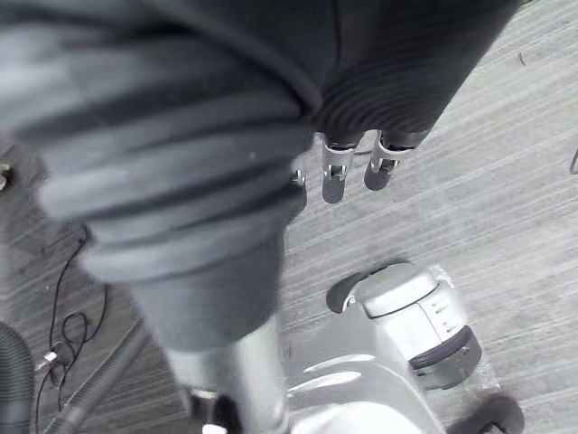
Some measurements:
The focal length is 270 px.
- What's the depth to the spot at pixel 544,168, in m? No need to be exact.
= 0.49
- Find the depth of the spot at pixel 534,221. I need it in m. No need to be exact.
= 0.49
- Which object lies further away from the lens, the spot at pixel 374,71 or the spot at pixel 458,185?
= spot at pixel 458,185
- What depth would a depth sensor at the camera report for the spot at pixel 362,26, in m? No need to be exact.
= 0.05
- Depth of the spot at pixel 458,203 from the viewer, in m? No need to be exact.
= 0.53
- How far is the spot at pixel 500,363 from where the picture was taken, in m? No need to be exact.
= 0.49
